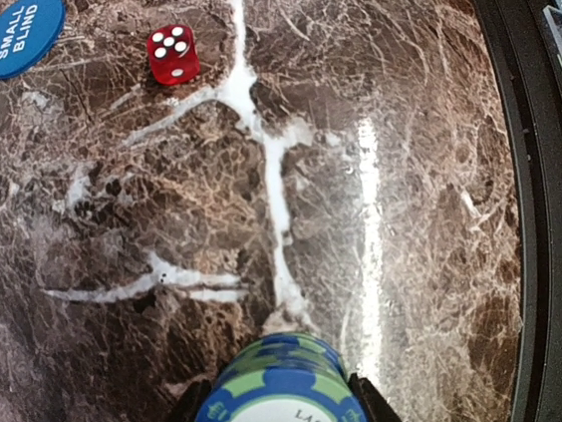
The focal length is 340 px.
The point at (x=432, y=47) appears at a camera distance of 5 inches.
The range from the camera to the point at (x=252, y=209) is 4 inches.
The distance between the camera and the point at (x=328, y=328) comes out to 4 inches.
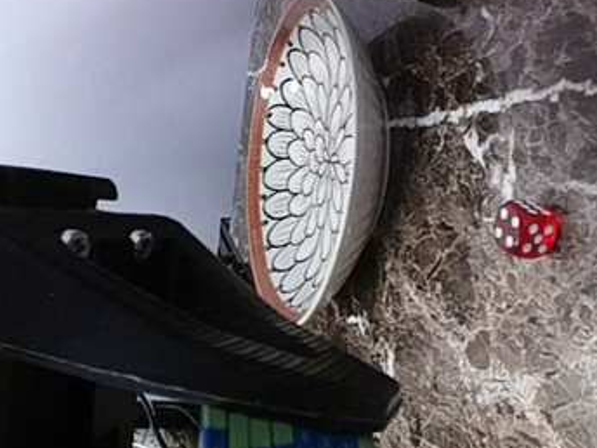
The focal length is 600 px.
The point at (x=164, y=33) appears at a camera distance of 26 inches.
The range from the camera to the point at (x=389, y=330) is 12 inches.
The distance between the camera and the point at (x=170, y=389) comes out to 3 inches.
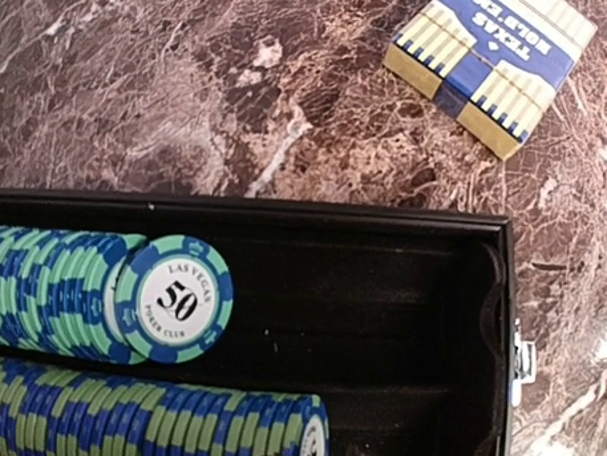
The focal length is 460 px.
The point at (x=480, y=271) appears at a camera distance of 5 inches.
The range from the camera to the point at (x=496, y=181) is 7 inches.
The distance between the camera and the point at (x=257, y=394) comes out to 5 inches.
